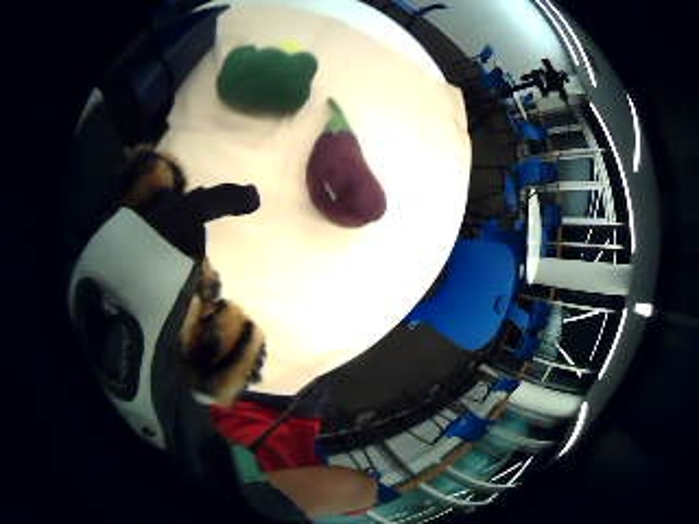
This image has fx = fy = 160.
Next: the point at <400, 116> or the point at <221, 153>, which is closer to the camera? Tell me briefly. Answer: Looks like the point at <221, 153>.
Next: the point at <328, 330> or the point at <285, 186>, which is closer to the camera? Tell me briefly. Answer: Looks like the point at <285, 186>.
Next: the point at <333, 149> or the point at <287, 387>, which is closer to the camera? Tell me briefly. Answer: Looks like the point at <333, 149>.
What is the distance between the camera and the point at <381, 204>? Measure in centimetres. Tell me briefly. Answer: 22.3 centimetres or so.
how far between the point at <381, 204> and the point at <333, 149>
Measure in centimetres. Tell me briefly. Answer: Approximately 10.6 centimetres.
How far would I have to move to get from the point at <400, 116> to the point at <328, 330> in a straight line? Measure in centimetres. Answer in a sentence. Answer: They're about 45.4 centimetres apart.
